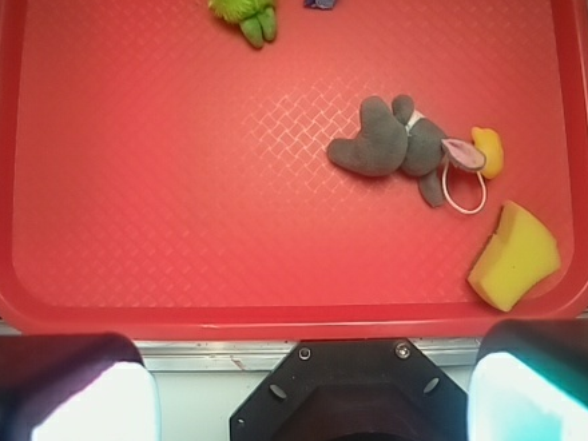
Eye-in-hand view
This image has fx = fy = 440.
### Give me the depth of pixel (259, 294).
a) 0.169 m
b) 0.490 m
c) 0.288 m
c

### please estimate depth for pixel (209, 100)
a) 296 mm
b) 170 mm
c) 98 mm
a

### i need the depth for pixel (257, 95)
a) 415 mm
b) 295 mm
b

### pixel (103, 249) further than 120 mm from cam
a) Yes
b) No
a

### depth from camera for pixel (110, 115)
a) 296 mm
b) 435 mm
a

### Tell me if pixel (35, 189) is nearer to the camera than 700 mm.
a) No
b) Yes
b

